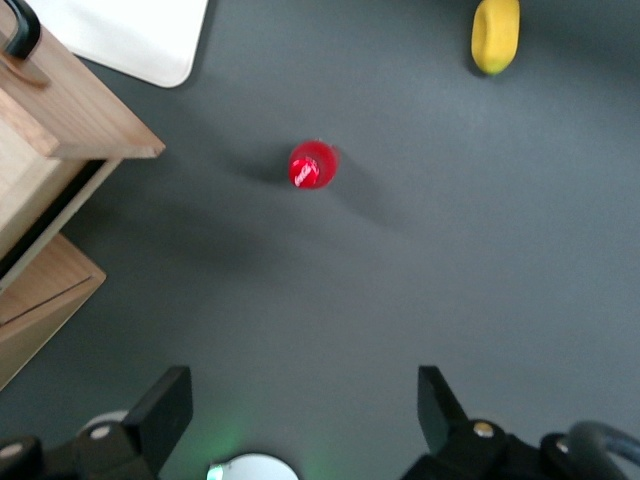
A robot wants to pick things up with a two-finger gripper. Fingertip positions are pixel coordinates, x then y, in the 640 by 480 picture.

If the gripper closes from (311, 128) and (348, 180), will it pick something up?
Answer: No

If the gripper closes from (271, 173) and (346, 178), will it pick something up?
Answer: Yes

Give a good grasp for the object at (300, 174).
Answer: [[292, 143], [331, 193]]

